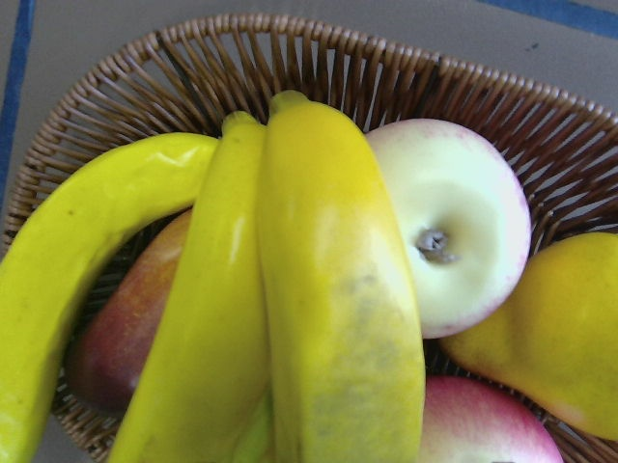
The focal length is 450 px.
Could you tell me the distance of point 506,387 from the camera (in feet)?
0.617

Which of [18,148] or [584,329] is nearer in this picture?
[584,329]

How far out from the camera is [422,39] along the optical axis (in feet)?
0.669

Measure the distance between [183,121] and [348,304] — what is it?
0.138 metres

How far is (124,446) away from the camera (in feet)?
0.505

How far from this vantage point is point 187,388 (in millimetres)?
140

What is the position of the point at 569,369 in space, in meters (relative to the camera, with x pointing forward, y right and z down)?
(0.146, 0.085, 0.046)

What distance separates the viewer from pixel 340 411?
110 mm

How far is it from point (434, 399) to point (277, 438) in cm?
7.7

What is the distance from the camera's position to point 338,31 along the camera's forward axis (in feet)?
0.540

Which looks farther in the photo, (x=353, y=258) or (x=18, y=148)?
(x=18, y=148)

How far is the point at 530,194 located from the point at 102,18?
0.725ft

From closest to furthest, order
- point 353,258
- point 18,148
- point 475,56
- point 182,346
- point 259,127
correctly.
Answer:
point 353,258, point 182,346, point 259,127, point 475,56, point 18,148

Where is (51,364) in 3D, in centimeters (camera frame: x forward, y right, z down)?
(18.5, -10.7, 5.6)

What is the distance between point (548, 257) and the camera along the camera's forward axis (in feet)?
0.540

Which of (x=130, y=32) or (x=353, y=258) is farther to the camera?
(x=130, y=32)

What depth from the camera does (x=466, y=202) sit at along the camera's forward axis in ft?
0.457

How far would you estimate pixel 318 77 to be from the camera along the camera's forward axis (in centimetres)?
18.2

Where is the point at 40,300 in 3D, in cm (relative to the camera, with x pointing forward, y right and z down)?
(17.7, -10.7, 2.8)

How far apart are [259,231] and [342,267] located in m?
0.030

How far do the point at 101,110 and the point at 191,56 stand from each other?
0.153 ft

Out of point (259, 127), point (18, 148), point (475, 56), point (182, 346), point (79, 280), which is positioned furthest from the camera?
point (18, 148)

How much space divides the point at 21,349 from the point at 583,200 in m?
0.237
